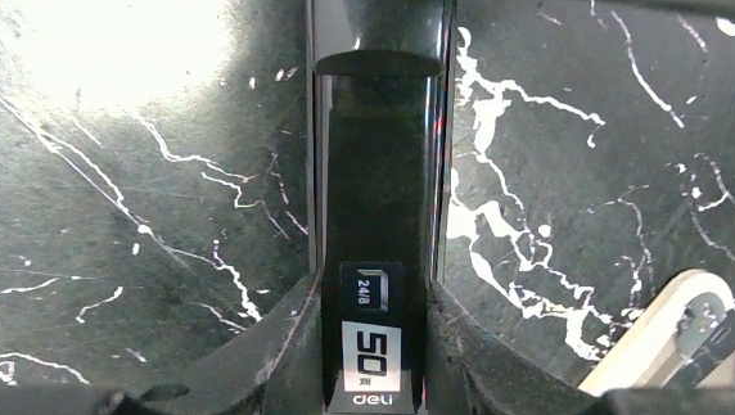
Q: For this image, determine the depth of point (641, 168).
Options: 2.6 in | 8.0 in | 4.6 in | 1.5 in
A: 8.0 in
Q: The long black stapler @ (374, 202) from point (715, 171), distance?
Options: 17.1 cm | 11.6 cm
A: 17.1 cm
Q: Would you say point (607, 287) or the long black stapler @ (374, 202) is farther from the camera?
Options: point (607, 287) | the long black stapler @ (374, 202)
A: point (607, 287)
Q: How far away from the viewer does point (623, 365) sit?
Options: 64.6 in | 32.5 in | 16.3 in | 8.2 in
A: 8.2 in
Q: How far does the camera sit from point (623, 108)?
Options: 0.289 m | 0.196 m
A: 0.196 m
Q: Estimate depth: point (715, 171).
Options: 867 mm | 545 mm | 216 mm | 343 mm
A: 216 mm
